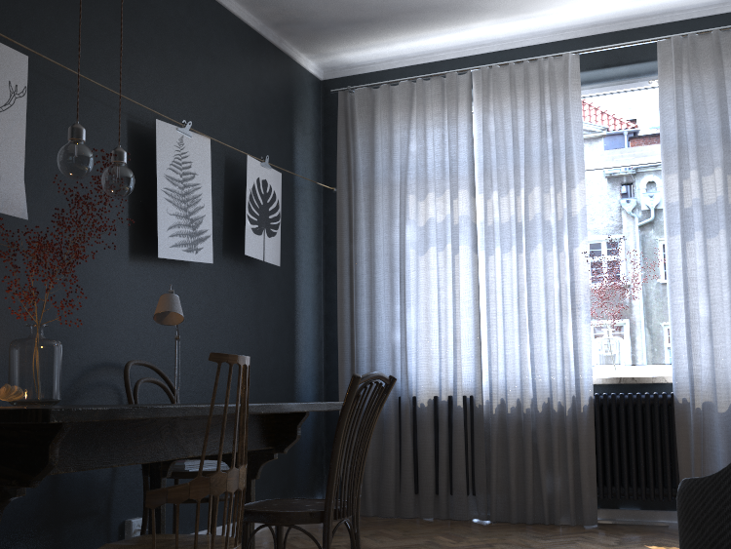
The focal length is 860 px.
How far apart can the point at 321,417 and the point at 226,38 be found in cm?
247

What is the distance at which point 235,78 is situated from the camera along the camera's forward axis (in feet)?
16.4

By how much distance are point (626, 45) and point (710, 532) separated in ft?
13.3

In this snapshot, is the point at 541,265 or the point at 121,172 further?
the point at 541,265

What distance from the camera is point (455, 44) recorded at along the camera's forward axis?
5621mm

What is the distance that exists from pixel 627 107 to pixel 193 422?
3851 mm

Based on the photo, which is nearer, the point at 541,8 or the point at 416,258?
the point at 541,8

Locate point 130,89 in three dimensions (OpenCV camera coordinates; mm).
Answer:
(-1105, -869, 4089)

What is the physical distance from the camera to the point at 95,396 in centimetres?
371

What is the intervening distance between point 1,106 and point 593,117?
3.64 m

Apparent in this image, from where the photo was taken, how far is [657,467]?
476 cm

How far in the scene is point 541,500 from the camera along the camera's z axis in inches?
195

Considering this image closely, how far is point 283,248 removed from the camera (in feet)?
17.7

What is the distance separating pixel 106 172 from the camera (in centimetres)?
294

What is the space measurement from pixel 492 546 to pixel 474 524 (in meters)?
0.76

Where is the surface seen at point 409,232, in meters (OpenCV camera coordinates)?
(0.28, -0.27, 5.53)

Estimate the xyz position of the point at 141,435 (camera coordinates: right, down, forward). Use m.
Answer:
(-0.62, 0.45, 2.40)

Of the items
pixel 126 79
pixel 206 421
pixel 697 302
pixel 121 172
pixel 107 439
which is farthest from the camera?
pixel 697 302

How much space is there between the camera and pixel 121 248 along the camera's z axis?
3.95 metres

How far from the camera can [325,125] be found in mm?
6026

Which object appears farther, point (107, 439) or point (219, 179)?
point (219, 179)

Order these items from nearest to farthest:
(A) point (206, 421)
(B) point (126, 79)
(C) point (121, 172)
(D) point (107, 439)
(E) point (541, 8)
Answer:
(D) point (107, 439)
(A) point (206, 421)
(C) point (121, 172)
(B) point (126, 79)
(E) point (541, 8)

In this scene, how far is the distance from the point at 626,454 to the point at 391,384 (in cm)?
252
